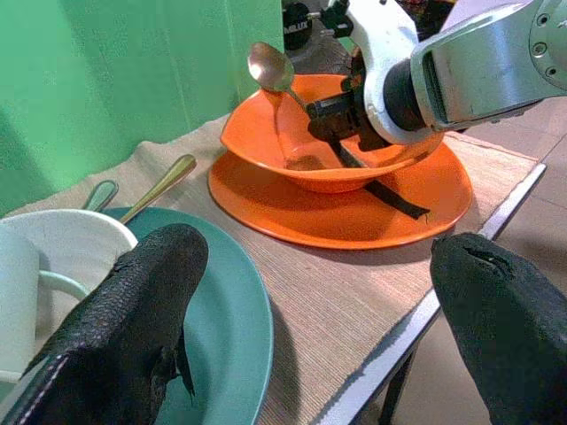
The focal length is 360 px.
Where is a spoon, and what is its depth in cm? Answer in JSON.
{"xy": [270, 69], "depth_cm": 34.0}
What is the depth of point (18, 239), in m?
0.179
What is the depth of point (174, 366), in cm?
7.9
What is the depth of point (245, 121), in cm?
31.6
